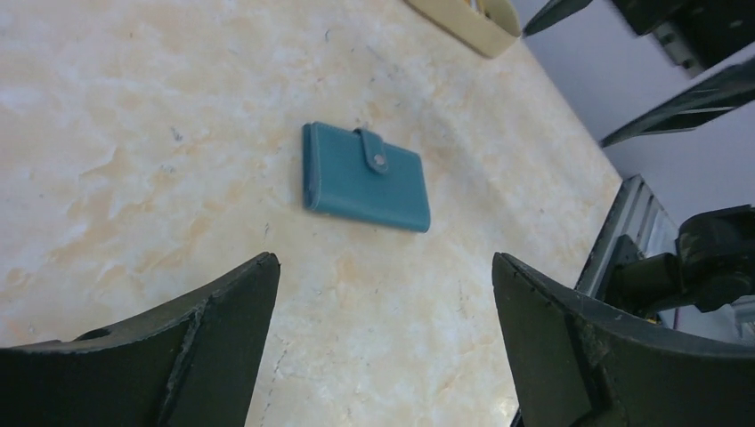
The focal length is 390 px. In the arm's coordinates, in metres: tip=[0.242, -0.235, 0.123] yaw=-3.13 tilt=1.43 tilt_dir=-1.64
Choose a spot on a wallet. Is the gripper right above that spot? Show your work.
Wallet: pixel (362, 173)
Going straight down, the gripper lands at: (288, 327)
Error right in the picture ~ 0.035 m
Error up in the picture ~ 0.116 m
Picture right, in the arm's axes = (cos(yaw), sin(yaw)) = (cos(-3.13), sin(-3.13)) = (-1.000, -0.012)
Picture up, in the arm's axes = (-sin(yaw), cos(yaw)) = (0.012, -1.000)
Move = error right * picture right + error up * picture up = 0.035 * (-1.000, -0.012) + 0.116 * (0.012, -1.000) = (-0.034, -0.116) m
Goal = tip + move = (0.242, -0.235) + (-0.034, -0.116) = (0.208, -0.351) m
Distance to move = sqrt((-0.034)**2 + (-0.116)**2) = 0.121 m
Lined up (within 0.02 m)? 0.121 >= 0.02, so no
